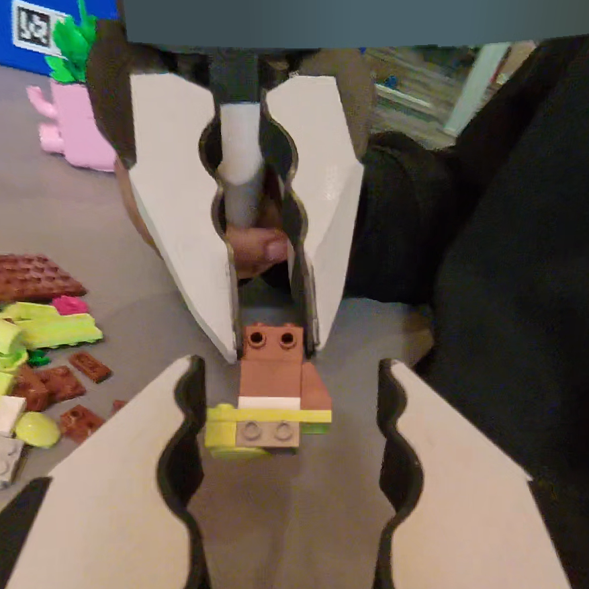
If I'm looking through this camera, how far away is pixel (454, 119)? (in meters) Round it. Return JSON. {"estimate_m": 3.98}
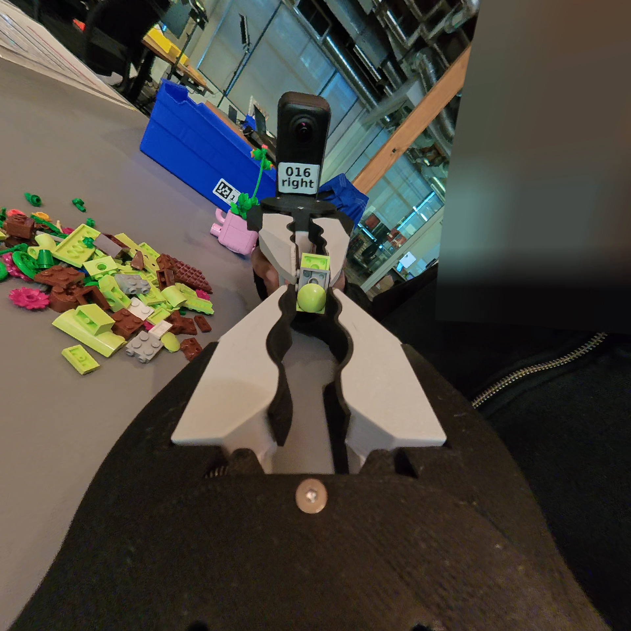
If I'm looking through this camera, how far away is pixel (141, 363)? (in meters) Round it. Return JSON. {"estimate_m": 0.17}
